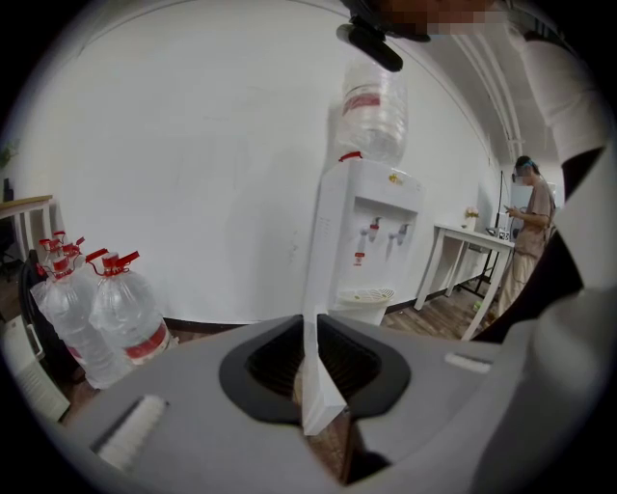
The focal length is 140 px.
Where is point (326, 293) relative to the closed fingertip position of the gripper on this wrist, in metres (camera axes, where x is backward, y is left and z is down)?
(-0.307, -0.038, 0.093)

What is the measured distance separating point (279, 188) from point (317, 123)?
331 mm

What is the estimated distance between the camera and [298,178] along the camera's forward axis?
1.810 feet

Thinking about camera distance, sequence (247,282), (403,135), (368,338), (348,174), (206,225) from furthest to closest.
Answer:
1. (247,282)
2. (206,225)
3. (403,135)
4. (348,174)
5. (368,338)

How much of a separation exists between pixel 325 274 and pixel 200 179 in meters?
0.572

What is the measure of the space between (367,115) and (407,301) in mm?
1266

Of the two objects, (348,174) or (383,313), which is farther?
(383,313)

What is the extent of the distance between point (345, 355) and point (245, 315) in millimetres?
723

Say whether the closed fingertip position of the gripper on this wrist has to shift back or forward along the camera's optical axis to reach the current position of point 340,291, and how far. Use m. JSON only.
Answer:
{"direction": "forward", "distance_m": 0.315}

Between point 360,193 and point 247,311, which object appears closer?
point 360,193

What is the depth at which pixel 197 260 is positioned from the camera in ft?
1.686

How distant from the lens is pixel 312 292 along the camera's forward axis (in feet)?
1.875

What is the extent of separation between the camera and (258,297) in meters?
0.635

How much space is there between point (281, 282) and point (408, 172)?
940 mm

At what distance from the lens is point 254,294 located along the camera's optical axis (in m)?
0.625

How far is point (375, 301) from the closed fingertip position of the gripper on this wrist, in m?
0.373

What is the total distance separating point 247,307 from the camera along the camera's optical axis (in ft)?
2.070

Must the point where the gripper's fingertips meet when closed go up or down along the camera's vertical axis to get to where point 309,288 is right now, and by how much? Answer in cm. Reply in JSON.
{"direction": "down", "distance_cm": 14.3}

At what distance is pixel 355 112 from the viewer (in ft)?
1.184

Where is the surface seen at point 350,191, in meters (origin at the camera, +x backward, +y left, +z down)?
(-0.338, -0.097, -0.130)

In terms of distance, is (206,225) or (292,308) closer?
(206,225)

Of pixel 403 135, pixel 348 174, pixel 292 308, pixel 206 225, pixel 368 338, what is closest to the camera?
pixel 368 338

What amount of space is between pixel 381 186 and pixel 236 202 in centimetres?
49.6

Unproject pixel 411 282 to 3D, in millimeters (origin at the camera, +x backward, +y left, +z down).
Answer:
(-980, -777, 293)

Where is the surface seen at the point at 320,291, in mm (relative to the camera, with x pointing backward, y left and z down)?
(-479, -32, 161)

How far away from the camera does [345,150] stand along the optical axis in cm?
41.6

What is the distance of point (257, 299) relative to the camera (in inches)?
25.03
